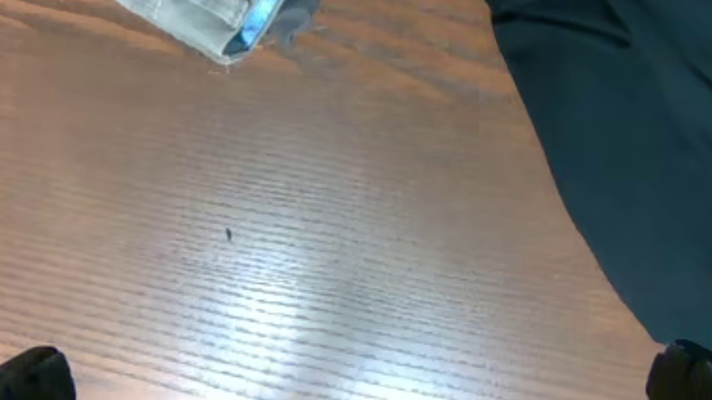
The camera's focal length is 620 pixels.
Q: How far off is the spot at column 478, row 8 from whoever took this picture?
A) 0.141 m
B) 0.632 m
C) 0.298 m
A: C
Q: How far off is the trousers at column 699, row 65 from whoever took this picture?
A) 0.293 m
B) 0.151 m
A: A
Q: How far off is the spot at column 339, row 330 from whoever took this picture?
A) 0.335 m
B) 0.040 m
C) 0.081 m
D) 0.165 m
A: A
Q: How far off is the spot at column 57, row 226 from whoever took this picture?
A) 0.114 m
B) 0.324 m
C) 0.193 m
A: B
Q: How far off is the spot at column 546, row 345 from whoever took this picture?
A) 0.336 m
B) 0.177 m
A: A
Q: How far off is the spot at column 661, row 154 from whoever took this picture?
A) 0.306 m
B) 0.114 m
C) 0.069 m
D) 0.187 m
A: A
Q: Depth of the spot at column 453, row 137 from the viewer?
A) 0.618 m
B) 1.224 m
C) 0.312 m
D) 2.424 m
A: C
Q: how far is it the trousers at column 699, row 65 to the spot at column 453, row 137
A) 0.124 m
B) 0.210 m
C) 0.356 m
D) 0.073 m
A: A
